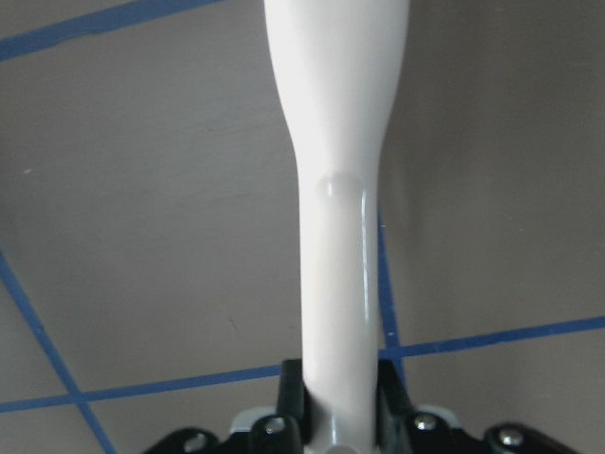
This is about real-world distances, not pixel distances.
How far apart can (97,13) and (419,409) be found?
0.223m

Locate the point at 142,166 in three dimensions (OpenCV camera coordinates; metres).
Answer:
(-0.090, -0.034, 0.251)

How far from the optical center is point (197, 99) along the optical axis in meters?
0.231

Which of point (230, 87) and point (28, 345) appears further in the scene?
point (28, 345)

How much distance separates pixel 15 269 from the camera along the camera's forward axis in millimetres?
287

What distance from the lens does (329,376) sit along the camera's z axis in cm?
12.7

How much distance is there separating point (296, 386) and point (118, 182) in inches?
6.88

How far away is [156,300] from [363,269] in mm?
205

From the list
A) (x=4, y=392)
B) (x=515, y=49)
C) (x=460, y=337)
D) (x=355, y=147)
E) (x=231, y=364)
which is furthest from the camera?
(x=4, y=392)

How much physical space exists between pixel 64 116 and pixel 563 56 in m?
0.258

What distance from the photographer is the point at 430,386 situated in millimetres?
311

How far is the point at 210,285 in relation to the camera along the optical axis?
28.5 cm

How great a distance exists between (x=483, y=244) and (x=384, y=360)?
13.5 cm

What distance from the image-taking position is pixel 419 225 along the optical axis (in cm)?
25.8

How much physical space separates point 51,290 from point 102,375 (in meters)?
0.076

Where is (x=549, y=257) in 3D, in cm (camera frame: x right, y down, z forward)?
(14.8, 1.8, 26.2)

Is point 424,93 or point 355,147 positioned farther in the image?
point 424,93

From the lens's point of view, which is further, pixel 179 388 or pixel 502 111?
pixel 179 388

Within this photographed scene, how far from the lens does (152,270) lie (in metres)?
0.282

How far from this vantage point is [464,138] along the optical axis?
23.3cm

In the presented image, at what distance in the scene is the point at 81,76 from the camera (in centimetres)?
22.9

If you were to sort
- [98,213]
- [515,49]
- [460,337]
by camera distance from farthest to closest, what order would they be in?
[460,337]
[98,213]
[515,49]

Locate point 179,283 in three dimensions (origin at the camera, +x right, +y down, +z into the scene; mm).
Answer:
(-79, 37, 285)
